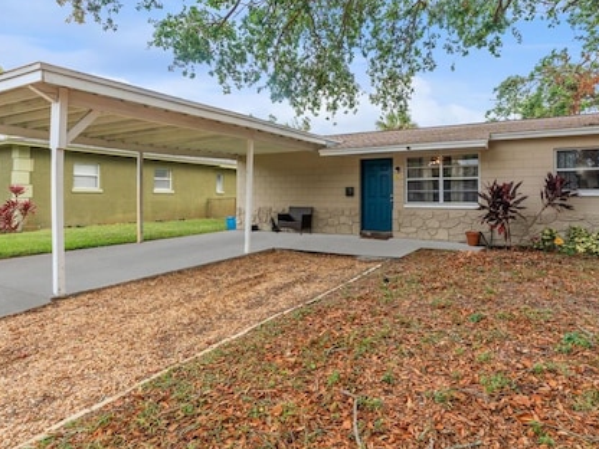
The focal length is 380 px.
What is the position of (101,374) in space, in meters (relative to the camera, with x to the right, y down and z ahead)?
(-1.61, 1.22, 3.35)

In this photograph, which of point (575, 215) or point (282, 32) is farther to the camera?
point (575, 215)

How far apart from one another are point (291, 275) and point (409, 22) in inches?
205

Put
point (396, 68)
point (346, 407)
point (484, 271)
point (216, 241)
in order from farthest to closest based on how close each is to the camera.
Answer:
point (216, 241)
point (396, 68)
point (484, 271)
point (346, 407)

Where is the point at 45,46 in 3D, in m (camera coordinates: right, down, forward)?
(-7.24, -5.15, 11.00)

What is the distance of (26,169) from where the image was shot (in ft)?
40.7

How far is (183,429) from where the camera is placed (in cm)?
241

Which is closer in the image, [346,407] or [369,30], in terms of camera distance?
[346,407]

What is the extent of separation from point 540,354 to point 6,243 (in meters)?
11.1

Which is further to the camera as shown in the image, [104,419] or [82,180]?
[82,180]

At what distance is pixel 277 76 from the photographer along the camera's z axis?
6823mm

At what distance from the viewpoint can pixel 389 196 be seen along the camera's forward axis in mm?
10220

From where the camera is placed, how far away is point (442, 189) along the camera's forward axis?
31.0ft

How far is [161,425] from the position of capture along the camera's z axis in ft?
8.13

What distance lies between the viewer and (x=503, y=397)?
2.41 m

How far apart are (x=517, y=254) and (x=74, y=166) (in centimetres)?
1376

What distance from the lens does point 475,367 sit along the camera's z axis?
2814mm

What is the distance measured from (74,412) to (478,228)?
28.4 ft

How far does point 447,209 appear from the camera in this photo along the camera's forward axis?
30.7 ft

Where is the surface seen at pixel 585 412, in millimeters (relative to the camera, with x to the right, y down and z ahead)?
(1702, 1107, 2198)

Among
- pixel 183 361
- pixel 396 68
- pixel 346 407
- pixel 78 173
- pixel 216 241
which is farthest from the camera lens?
pixel 78 173

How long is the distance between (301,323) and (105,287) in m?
3.47

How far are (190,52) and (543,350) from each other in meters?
6.14
